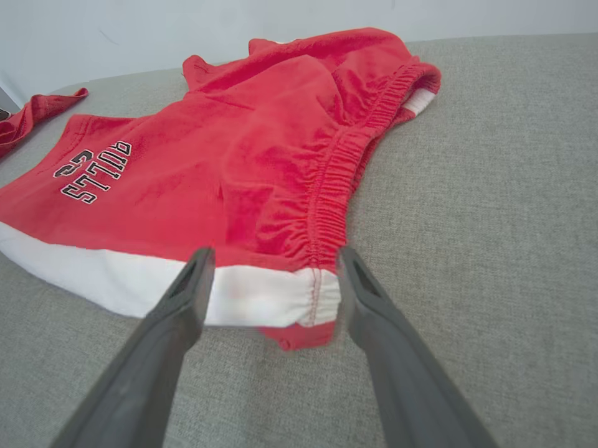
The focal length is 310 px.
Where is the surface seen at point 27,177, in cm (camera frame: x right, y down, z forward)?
(-22.9, -3.9, 23.9)

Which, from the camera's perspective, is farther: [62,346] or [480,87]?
[480,87]

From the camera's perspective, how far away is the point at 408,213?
0.516ft

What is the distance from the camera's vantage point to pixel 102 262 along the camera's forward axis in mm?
165

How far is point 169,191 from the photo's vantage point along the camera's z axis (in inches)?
7.83

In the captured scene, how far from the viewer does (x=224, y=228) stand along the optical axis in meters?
0.168

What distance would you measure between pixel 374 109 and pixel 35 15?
836mm

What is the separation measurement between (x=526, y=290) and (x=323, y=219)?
87mm

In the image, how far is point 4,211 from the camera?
8.24 inches

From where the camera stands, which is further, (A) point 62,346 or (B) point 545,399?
(A) point 62,346

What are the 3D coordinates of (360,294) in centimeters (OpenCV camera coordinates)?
(1.7, 1.9, 8.4)

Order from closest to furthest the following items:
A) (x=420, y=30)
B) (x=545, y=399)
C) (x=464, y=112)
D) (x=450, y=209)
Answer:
1. (x=545, y=399)
2. (x=450, y=209)
3. (x=464, y=112)
4. (x=420, y=30)

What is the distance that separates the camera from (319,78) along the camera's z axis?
0.649 feet

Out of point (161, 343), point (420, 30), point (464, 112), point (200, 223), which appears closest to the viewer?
point (161, 343)

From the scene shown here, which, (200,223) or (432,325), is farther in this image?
(200,223)

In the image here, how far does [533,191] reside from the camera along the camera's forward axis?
151 millimetres

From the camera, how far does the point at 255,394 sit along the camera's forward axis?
0.412 ft

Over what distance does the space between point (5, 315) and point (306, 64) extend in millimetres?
264

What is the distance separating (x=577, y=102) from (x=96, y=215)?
318 millimetres

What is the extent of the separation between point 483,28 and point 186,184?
1.463 ft

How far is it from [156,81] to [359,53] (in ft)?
0.881

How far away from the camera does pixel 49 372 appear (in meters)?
0.153

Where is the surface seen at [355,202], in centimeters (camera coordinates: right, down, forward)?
(3.1, -1.2, 16.8)
